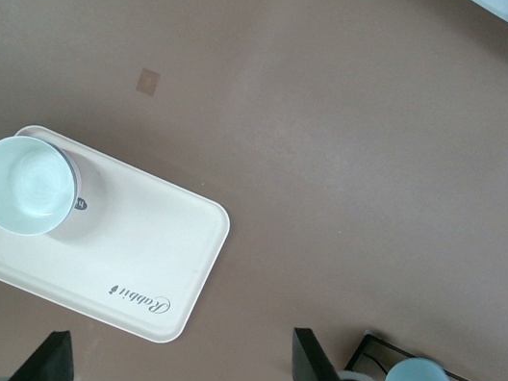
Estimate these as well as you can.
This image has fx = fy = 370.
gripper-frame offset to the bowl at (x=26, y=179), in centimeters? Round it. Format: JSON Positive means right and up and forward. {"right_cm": -22, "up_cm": 6, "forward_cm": 32}
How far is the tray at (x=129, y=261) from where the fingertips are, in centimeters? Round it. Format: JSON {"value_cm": 36}
